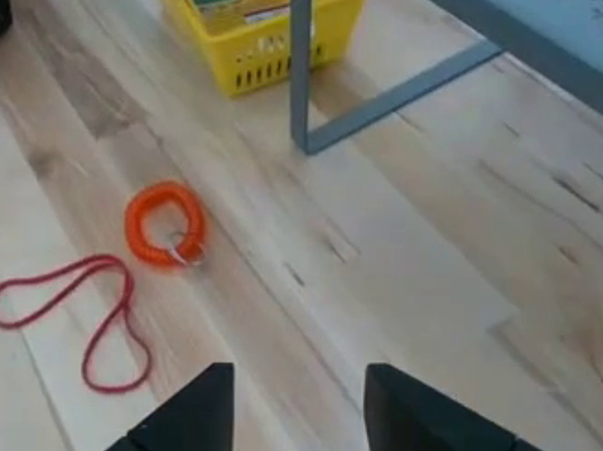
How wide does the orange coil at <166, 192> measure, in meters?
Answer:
The physical width of the orange coil at <166, 192> comes out to 0.045 m.
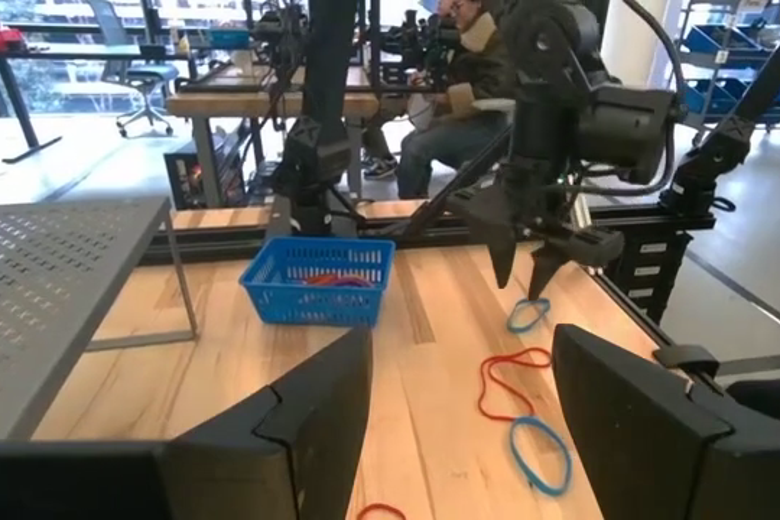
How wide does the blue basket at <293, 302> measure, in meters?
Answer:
The physical width of the blue basket at <293, 302> comes out to 0.159 m.
